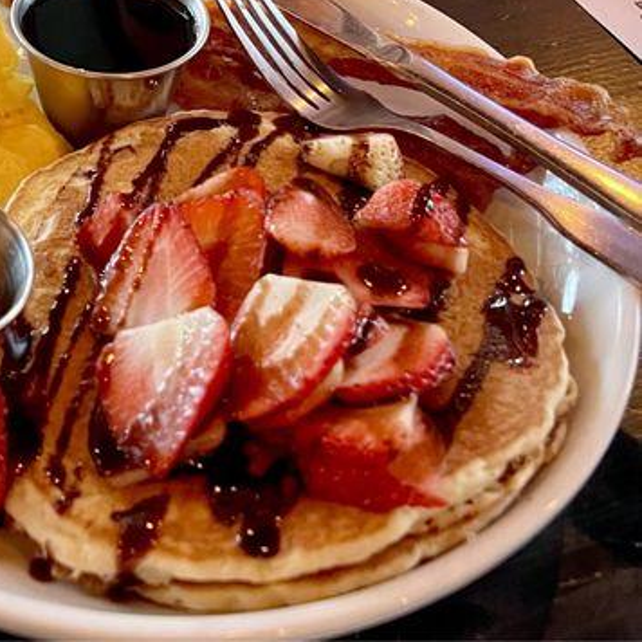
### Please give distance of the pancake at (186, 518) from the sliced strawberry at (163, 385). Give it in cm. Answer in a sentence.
From the pancake at (186, 518) to the sliced strawberry at (163, 385) it is 3.3 centimetres.

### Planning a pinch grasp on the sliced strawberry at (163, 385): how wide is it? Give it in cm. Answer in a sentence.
The sliced strawberry at (163, 385) has a width of 2.9 centimetres.

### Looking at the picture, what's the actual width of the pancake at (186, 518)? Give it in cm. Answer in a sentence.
In reality, the pancake at (186, 518) is 13.4 centimetres wide.

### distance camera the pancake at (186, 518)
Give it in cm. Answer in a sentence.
From where the picture was taken, the pancake at (186, 518) is about 39.8 centimetres away.

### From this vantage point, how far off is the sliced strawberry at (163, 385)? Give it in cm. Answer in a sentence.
In this image, the depth of the sliced strawberry at (163, 385) is roughly 39.5 centimetres.

